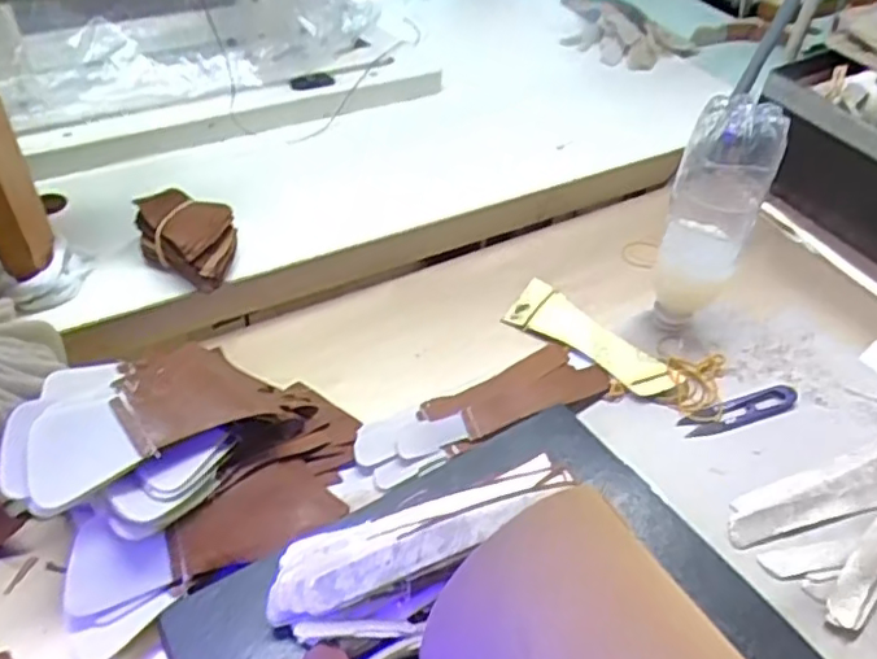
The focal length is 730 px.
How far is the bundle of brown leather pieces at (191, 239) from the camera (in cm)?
59.8
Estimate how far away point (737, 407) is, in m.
0.557
